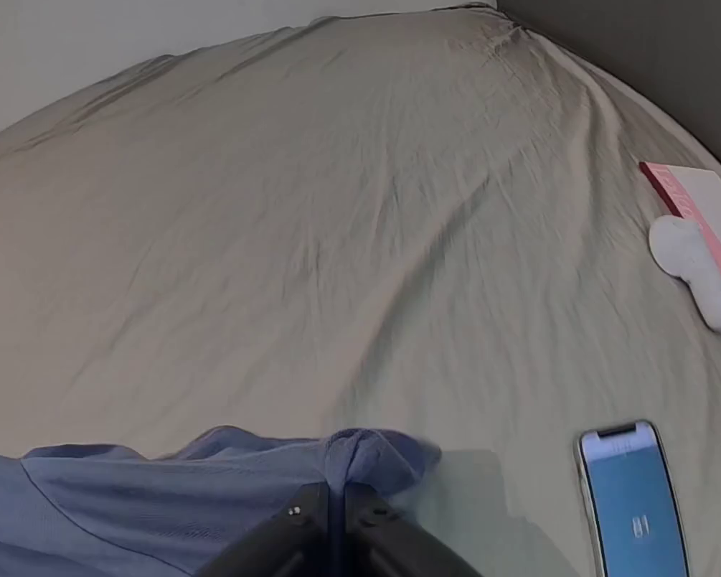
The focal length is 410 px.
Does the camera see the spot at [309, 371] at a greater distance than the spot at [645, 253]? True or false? False.
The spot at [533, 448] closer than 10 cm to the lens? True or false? False.
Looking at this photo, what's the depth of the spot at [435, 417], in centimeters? 27.7 cm.
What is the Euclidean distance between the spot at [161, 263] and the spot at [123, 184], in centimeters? 24.0 cm.
